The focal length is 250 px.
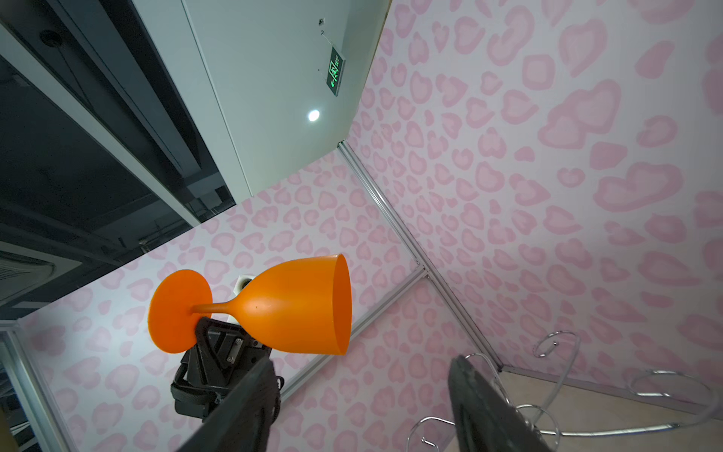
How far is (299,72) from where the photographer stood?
2062 millimetres

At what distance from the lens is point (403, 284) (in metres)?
0.885

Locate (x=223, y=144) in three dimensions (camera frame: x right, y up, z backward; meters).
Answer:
(-1.187, 0.675, -2.199)

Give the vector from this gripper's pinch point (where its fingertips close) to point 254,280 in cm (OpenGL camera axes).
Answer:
(-9.5, 0.5, -13.6)

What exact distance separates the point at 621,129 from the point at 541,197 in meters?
0.161

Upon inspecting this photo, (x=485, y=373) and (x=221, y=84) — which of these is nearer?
(x=485, y=373)

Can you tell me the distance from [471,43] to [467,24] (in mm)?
31

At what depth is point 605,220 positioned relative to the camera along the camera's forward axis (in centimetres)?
43.9

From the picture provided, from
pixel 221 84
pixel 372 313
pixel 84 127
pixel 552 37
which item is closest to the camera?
pixel 552 37

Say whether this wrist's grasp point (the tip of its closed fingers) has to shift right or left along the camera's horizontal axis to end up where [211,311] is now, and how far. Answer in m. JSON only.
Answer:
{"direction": "left", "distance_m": 0.145}

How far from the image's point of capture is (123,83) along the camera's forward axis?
1.806 m

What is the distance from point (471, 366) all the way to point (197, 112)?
2.260 metres

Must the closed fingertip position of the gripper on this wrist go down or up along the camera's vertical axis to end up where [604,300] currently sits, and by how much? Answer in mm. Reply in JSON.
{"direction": "down", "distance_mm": 85}

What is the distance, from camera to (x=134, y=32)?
65.14 inches

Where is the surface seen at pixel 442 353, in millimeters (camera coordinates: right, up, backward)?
(285, -405, -871)

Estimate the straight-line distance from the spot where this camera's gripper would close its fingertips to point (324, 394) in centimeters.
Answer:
78.7

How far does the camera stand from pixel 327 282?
20.5 centimetres

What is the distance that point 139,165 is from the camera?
1.813 metres

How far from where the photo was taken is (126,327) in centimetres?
68.8

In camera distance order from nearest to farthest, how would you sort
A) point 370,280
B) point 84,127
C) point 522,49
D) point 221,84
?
point 522,49 < point 370,280 < point 84,127 < point 221,84

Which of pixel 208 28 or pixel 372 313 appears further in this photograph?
pixel 208 28

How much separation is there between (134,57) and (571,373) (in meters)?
2.780

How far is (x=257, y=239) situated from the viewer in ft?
2.765

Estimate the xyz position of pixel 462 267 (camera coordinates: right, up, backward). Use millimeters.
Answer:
(328, -120, -802)

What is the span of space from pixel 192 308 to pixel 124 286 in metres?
0.683

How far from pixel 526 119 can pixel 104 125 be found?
83.15 inches
